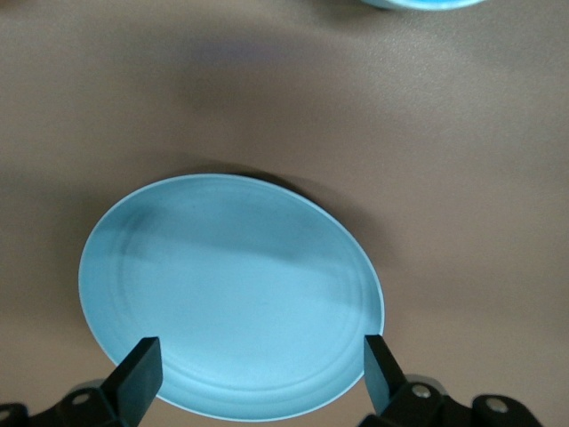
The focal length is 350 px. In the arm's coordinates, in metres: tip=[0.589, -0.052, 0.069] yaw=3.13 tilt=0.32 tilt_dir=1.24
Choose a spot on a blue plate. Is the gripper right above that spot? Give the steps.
Blue plate: pixel (258, 293)
Where the gripper would land: (279, 263)
Error right in the picture ≈ -0.015 m
Error up in the picture ≈ -0.025 m
Picture right, in the arm's axes = (cos(yaw), sin(yaw)) = (cos(3.13), sin(3.13)) = (-1.000, 0.012)
Picture up, in the arm's axes = (-sin(yaw), cos(yaw)) = (-0.012, -1.000)
Move = error right · picture right + error up · picture up = -0.015 · (-1.000, 0.012) + (-0.025) · (-0.012, -1.000) = (0.015, 0.025) m
Target = tip + move = (0.589, -0.052) + (0.015, 0.025) = (0.604, -0.027) m
Length of the move = √(0.015² + 0.025²) = 0.029 m
Lined up (within 0.02 m)? 0.029 ≥ 0.02, so no
